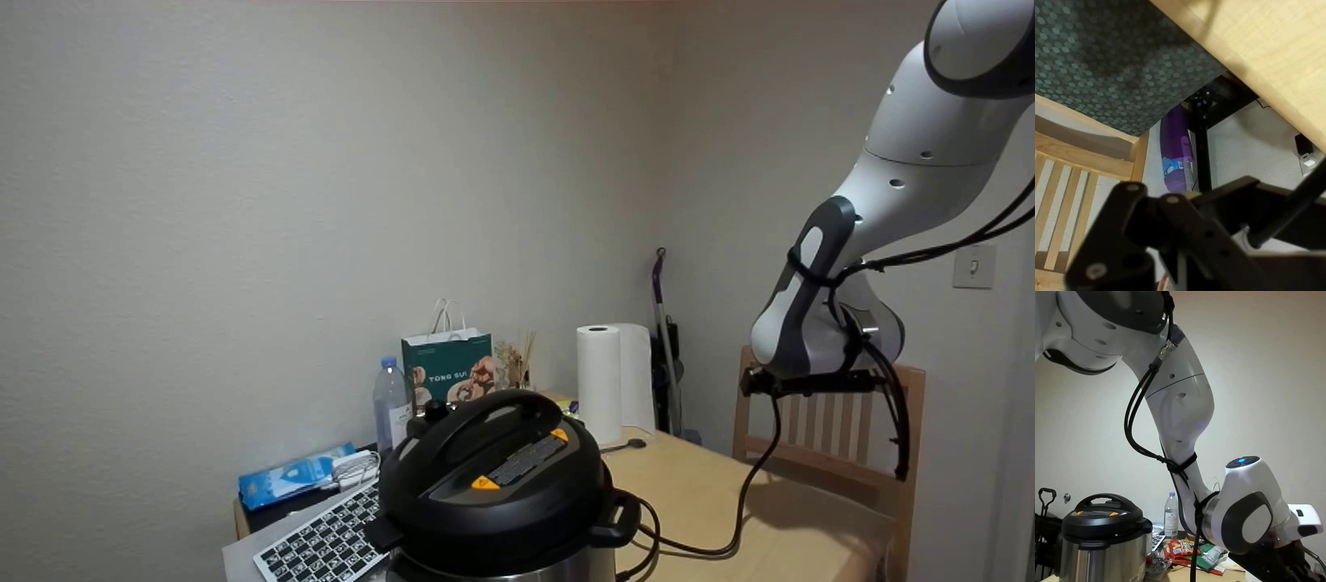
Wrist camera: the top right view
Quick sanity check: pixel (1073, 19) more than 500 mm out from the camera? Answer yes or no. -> Yes.
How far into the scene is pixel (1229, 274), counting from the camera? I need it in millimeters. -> Looks like 77 mm.
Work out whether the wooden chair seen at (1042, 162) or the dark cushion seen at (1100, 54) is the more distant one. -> The wooden chair is the farther one.
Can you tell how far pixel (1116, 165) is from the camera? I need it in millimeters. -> Somewhere near 901 mm.
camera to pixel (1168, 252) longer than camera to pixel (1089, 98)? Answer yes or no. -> No.
